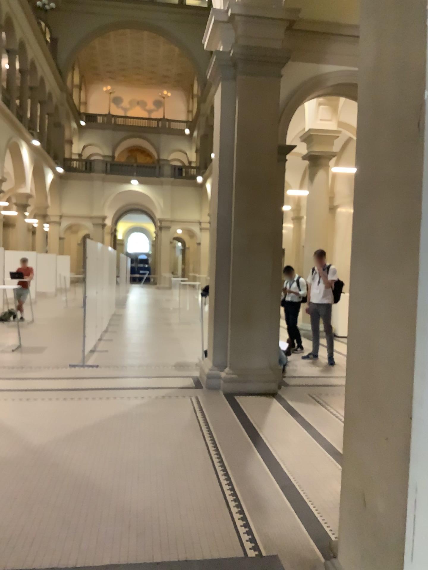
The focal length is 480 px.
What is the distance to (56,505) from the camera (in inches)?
119

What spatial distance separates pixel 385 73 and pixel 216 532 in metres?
2.51

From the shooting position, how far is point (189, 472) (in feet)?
11.7

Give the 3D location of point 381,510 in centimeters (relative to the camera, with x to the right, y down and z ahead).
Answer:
(61, 84, 174)

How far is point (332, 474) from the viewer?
3.62 metres

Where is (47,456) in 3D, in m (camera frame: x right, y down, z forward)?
(-1.31, 1.40, 3.77)

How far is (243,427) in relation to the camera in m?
4.63

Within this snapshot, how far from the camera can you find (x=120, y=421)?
15.4 ft

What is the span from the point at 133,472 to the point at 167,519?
28.2 inches

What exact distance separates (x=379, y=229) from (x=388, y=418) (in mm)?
692

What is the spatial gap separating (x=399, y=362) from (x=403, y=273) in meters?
0.31

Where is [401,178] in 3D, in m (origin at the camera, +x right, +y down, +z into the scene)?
(0.65, -0.35, 1.67)

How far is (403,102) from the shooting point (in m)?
1.65

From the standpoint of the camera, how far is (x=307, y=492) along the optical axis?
10.9 ft

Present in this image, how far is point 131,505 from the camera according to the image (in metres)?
3.06

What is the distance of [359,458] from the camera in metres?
1.93
